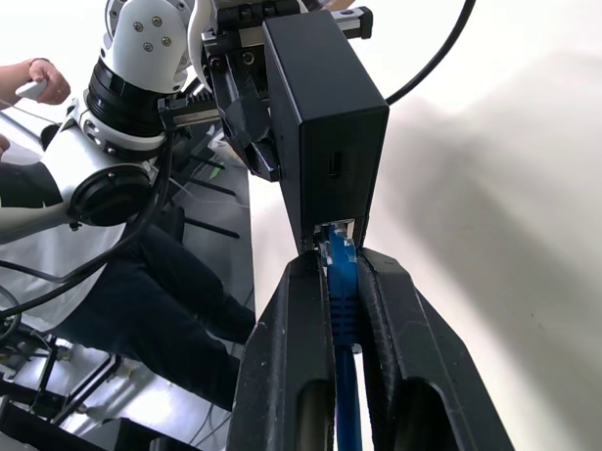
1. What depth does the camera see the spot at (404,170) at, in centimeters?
Roughly 28 centimeters from the viewpoint.
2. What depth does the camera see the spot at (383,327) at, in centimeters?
Roughly 6 centimeters from the viewpoint.
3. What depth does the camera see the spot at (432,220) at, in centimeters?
Roughly 24 centimeters from the viewpoint.
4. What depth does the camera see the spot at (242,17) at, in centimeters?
Roughly 15 centimeters from the viewpoint.
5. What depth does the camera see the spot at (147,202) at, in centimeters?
Roughly 31 centimeters from the viewpoint.
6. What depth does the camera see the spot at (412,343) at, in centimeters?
Roughly 6 centimeters from the viewpoint.
